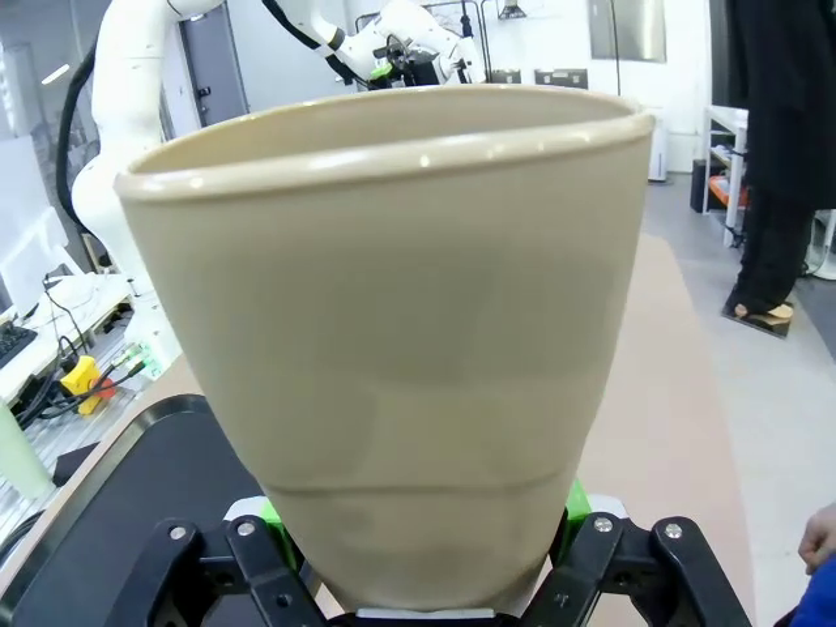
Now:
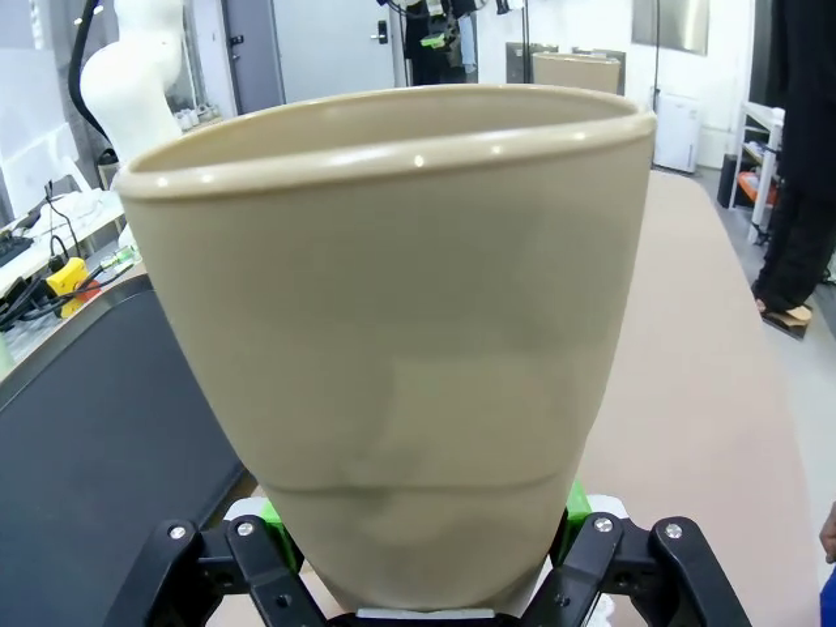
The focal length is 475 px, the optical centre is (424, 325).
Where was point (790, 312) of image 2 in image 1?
[772, 312]
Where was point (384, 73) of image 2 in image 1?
hidden
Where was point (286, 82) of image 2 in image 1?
hidden
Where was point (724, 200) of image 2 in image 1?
[697, 205]
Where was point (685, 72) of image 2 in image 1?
[647, 81]
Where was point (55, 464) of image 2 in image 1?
hidden
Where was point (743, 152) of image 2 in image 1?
[711, 156]
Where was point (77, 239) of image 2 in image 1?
[81, 331]
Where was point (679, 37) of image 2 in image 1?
[638, 48]
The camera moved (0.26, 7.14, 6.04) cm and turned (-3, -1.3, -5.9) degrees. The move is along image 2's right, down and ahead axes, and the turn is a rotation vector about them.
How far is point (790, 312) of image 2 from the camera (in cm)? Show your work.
In image 1: (772, 312)
Lens distortion: too large to triangulate
Estimated depth ≈ 161.7 cm
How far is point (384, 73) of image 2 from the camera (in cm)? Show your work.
In image 1: hidden, so can't triangulate
Estimated depth ≈ 355.8 cm
